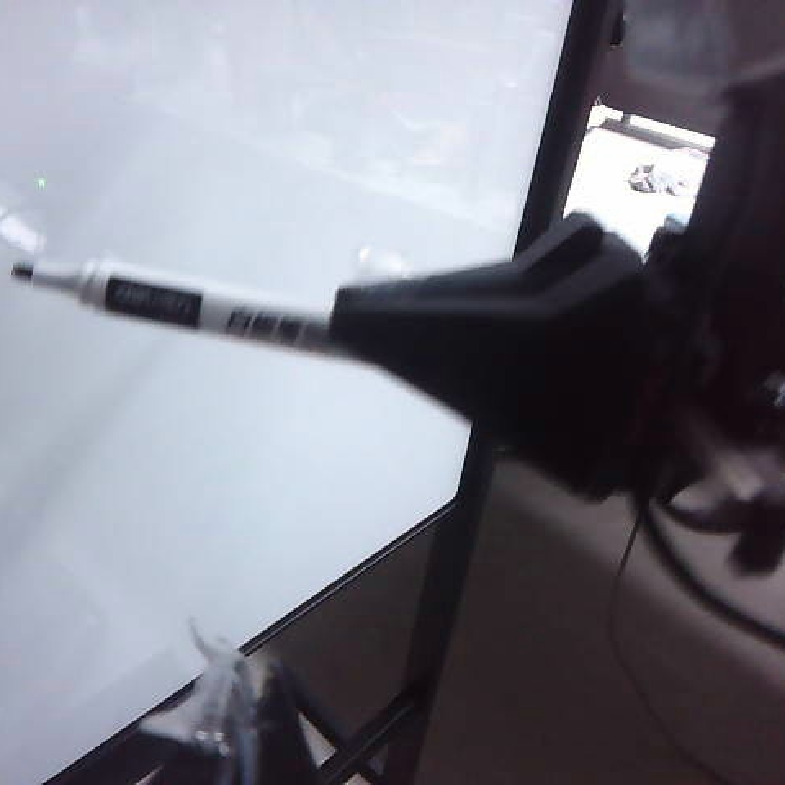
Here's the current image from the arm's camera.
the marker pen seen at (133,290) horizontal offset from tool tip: 0.05 metres to the left
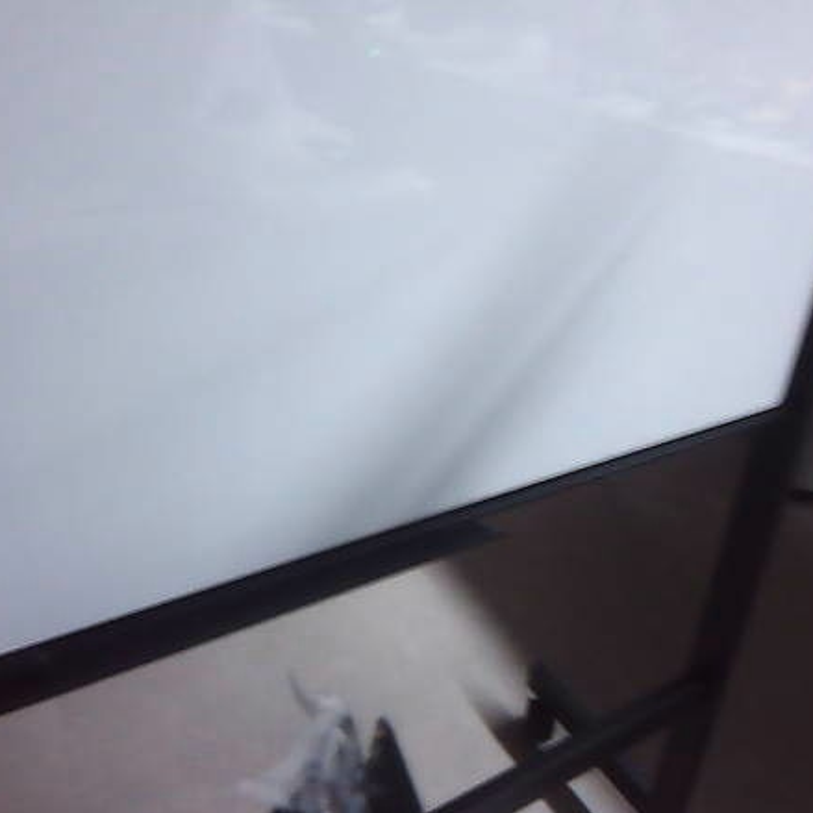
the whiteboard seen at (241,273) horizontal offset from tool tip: 0.09 metres to the left
